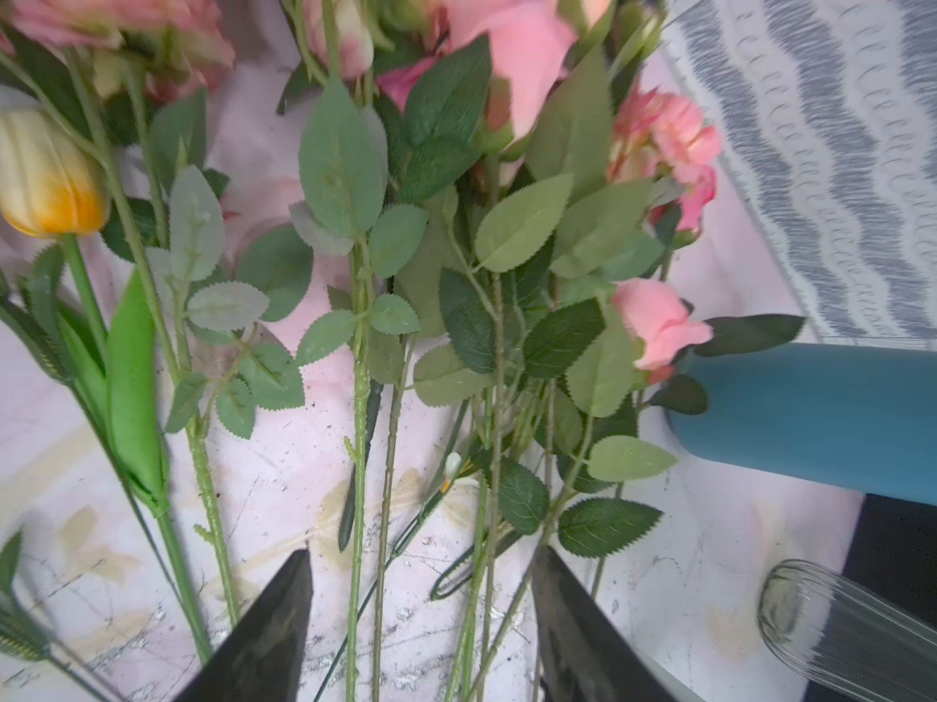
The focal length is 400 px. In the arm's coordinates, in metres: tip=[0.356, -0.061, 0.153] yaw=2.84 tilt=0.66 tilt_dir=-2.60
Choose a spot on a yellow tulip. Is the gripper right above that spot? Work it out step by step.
Yellow tulip: at (53, 198)
Going straight down, the gripper lands at: (308, 446)
Gap right in the image ≈ -0.098 m
Gap up in the image ≈ 0.102 m
Image right, in the arm's axes = (cos(yaw), sin(yaw)) = (cos(2.84), sin(2.84)) = (-0.955, 0.297)
Image up, in the arm's axes = (-sin(yaw), cos(yaw)) = (-0.297, -0.955)
Move = gap right × image right + gap up × image up = -0.098 × (-0.955, 0.297) + 0.102 × (-0.297, -0.955) = (0.063, -0.127) m
New position = tip + move = (0.356, -0.061) + (0.063, -0.127) = (0.419, -0.188) m
Distance to move = √(0.063² + (-0.127)²) = 0.142 m
Lined up (within 0.02 m)? 0.142 ≥ 0.02, so no
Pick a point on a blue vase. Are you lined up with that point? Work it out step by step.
Blue vase: at (875, 420)
Going straight down, the gripper lands at: (308, 446)
Gap right in the image ≈ 0.298 m
Gap up in the image ≈ 0.009 m
Image right, in the arm's axes = (cos(yaw), sin(yaw)) = (cos(2.84), sin(2.84)) = (-0.955, 0.297)
Image up, in the arm's axes = (-sin(yaw), cos(yaw)) = (-0.297, -0.955)
Move = gap right × image right + gap up × image up = 0.298 × (-0.955, 0.297) + 0.009 × (-0.297, -0.955) = (-0.287, 0.080) m
New position = tip + move = (0.356, -0.061) + (-0.287, 0.080) = (0.069, 0.019) m
Distance to move = √((-0.287)² + 0.080²) = 0.298 m
Lined up (within 0.02 m)? 0.298 ≥ 0.02, so no
